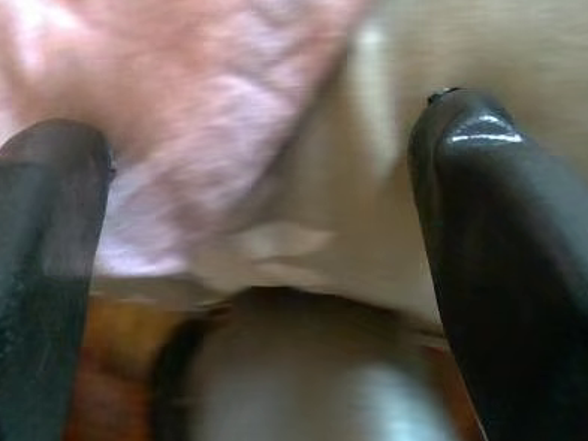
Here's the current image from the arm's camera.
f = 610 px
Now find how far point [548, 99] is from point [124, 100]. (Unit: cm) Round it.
~6 cm
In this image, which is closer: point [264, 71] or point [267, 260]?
point [264, 71]
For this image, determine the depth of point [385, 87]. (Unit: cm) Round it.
~9 cm
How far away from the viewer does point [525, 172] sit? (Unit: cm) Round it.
~7 cm
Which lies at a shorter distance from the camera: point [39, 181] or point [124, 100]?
point [39, 181]
